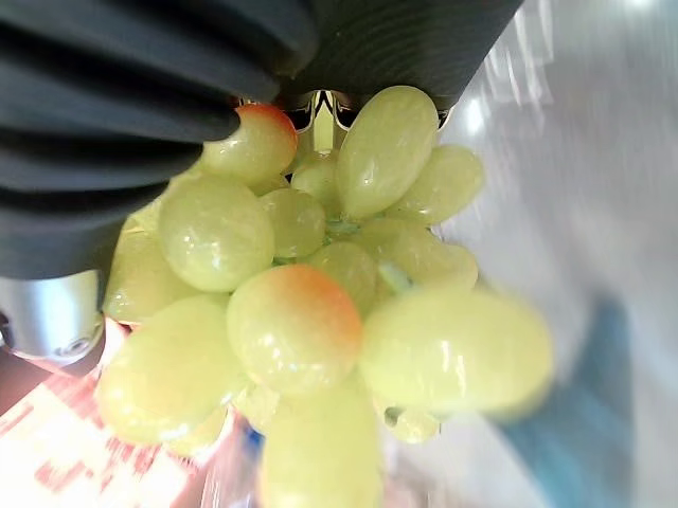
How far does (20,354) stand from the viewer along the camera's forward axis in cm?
7.9

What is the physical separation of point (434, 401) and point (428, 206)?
0.057m

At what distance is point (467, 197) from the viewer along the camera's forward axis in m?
0.105

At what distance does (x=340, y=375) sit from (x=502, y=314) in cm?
3.6

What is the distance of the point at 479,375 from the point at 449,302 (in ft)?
0.051

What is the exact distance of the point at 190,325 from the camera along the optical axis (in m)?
0.081

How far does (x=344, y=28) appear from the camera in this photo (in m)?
0.071

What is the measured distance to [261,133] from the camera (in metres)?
0.094

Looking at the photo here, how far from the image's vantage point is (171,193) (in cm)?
8.4

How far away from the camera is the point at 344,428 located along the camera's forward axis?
75 mm

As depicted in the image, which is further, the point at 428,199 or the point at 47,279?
the point at 428,199

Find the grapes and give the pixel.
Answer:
(307, 308)

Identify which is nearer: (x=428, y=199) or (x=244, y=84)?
(x=244, y=84)

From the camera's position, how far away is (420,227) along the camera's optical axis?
0.101 metres

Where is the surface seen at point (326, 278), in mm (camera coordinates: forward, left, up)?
(80, -1, -2)

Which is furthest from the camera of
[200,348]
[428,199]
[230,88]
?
[428,199]

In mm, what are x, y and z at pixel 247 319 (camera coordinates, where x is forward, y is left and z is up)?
(72, 16, -10)

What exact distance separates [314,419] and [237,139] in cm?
7.5
